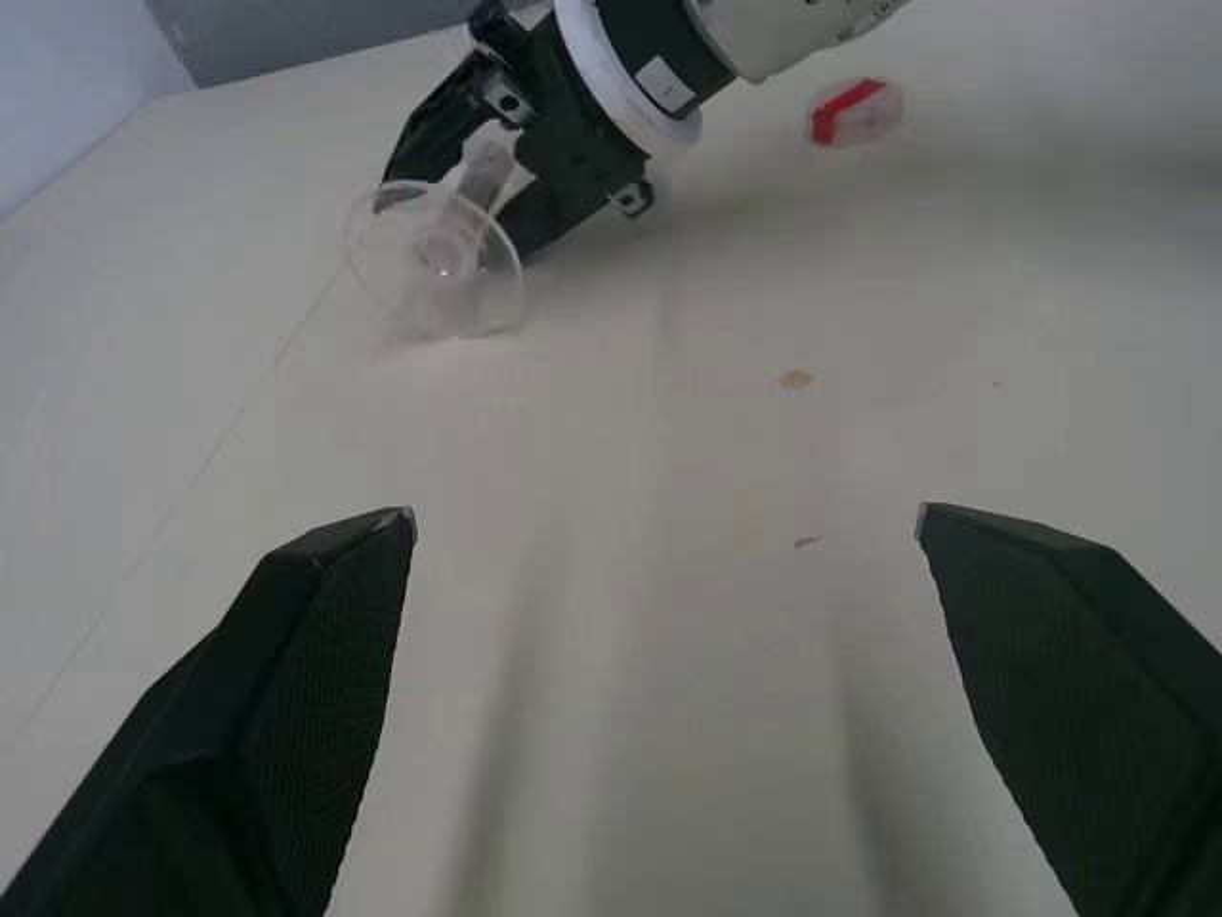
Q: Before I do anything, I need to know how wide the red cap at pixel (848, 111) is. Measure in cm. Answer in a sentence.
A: A gripper closing on the red cap at pixel (848, 111) needs an opening of about 4.1 cm.
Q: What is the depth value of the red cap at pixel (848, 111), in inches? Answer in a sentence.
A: Seen from the camera, the red cap at pixel (848, 111) lies at a depth of 12.5 in.
